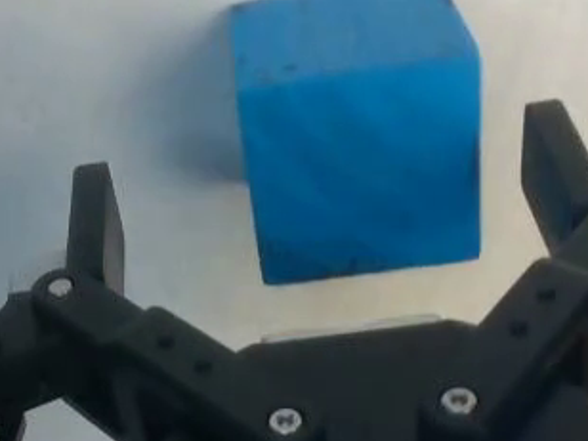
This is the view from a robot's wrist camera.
1. Looking from the camera, how much further away is the surface at [493, 283] than the surface at [478, 125]? In inches, please.
3.3
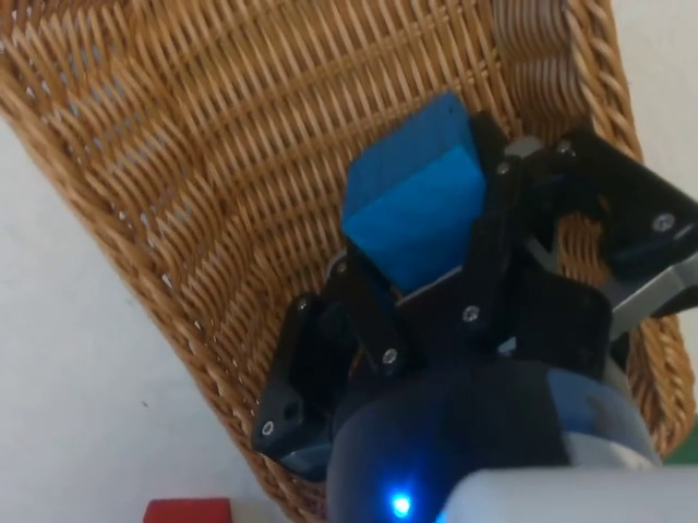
2. Looking from the camera, how much further away is the surface at [175, 455] than the surface at [590, 21]? In inches, please.
7.8
